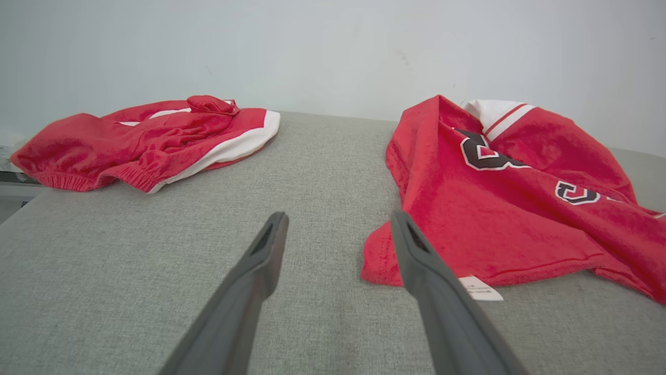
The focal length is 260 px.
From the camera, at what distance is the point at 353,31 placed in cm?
52.0

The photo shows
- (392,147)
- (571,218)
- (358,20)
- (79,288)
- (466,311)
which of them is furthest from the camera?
(358,20)

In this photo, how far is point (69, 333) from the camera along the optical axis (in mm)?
146

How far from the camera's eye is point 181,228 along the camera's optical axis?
206mm

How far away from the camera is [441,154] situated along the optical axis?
0.951 ft

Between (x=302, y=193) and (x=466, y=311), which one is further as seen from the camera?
(x=302, y=193)

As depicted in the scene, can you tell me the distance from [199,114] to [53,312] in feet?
0.727

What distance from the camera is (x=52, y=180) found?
0.245 m

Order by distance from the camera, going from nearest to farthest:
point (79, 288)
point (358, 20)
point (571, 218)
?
point (79, 288) < point (571, 218) < point (358, 20)

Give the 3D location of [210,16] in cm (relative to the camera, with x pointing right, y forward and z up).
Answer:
(-25.2, 50.7, 35.0)

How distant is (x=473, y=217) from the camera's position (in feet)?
0.757

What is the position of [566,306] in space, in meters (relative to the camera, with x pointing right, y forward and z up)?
(0.168, 0.180, -0.086)

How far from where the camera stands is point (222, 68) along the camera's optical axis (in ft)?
1.861

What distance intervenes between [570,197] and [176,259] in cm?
33.3

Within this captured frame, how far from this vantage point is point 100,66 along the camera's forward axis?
566 millimetres

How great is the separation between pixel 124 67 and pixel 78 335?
0.651 meters

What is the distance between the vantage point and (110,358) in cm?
13.9

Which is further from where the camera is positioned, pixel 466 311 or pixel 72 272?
pixel 72 272

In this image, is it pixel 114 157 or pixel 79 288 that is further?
pixel 114 157

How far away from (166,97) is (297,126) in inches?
17.66

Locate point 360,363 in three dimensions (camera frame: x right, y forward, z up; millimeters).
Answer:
(15, 146, -99)

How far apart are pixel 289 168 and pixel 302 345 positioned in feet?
0.551

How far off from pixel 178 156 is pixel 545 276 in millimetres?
310
